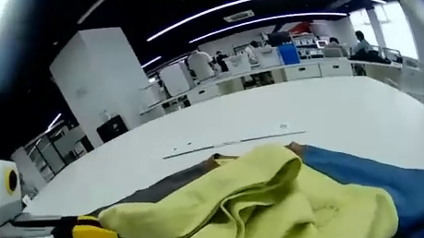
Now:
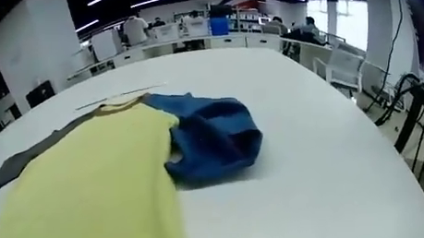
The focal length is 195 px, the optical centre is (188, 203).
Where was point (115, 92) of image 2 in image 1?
[223, 135]
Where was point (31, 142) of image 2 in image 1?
[98, 200]
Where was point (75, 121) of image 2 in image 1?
[170, 182]
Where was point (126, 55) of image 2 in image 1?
[200, 90]
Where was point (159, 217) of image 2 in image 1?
out of view
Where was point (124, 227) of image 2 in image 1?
out of view
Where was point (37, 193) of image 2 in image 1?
out of view
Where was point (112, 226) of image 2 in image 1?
out of view
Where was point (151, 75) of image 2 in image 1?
[264, 111]
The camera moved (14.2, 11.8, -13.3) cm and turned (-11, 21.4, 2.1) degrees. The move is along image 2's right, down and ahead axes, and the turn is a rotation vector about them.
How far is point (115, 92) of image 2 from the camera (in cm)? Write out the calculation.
Same point in image 1: (223, 135)
Lens distortion: too large to triangulate
Estimated depth ≈ 46.7 cm
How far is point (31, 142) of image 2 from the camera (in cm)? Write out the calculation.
Same point in image 1: (98, 200)
Lens distortion: too large to triangulate
Estimated depth ≈ 41.0 cm
